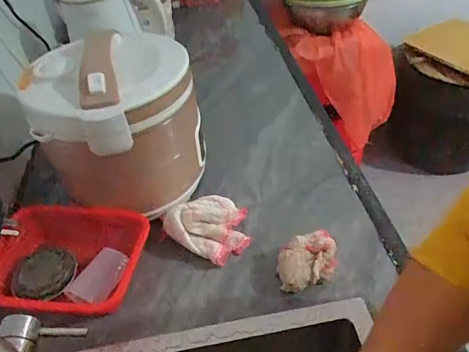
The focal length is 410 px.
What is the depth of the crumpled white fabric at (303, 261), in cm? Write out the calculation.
Edges: (301, 234), (301, 291)
True size: about 7.4 cm
Apparent size = 291 - 234 = 57 px
Distance = focal length * true size / apparent size = 410 * 7.4 / 57 = 53.2 cm
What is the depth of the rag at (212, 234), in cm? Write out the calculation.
Edges: (163, 217), (246, 216)
True size: about 11.6 cm
Apparent size = sqrt((246 - 163)^2 + (217 - 216)^2) = 83 px
Distance = focal length * true size / apparent size = 410 * 11.6 / 83 = 57.3 cm
